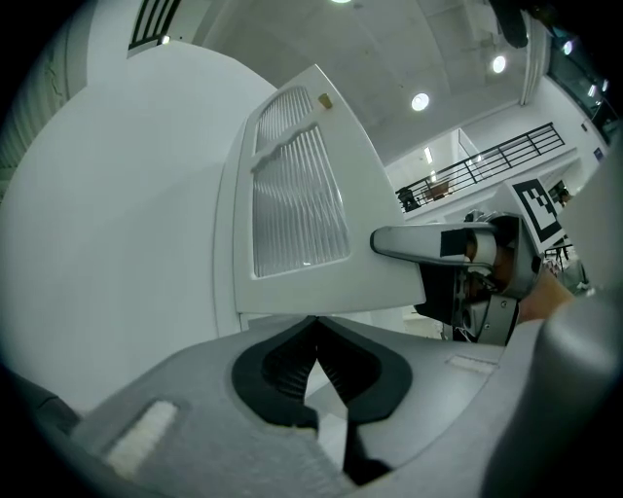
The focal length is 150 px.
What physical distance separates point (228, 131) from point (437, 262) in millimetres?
994

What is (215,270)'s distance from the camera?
1.393 ft

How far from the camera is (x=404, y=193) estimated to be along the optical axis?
4151mm

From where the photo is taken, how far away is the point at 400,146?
12.935 ft

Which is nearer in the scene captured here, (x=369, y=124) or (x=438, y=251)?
(x=438, y=251)

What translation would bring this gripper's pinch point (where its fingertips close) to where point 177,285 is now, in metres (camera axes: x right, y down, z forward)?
(-0.424, 0.065, 0.241)

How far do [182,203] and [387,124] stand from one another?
5.697m

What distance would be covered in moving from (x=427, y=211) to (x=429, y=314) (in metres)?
4.306

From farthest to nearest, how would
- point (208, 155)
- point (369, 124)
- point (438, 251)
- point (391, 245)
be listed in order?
point (369, 124), point (208, 155), point (391, 245), point (438, 251)

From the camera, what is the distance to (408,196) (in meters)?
4.090

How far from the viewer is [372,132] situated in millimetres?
3819

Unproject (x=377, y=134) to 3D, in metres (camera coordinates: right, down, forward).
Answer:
(2.085, -3.642, 3.840)

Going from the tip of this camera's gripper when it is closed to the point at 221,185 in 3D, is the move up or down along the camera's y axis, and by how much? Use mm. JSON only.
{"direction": "up", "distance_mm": 311}

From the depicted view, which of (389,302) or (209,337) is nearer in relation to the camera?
(389,302)

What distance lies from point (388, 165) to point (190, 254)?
609.0cm

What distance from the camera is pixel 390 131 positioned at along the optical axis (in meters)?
3.698

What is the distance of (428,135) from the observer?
3.362 metres

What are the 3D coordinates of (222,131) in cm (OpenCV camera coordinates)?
(-47.9, -61.4, 58.7)

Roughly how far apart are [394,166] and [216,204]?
5.934 m

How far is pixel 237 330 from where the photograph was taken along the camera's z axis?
24.9 centimetres

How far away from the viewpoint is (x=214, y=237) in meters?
0.474

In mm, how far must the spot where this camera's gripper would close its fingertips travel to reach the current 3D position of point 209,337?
485

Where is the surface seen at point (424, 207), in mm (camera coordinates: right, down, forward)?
(2949, -1039, 3248)

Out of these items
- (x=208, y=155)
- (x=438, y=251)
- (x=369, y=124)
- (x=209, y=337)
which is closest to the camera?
(x=438, y=251)

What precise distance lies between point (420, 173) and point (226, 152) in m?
5.669

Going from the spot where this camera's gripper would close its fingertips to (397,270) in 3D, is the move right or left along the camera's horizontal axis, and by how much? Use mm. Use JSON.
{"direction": "right", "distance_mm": 63}

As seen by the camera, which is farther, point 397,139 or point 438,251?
point 397,139
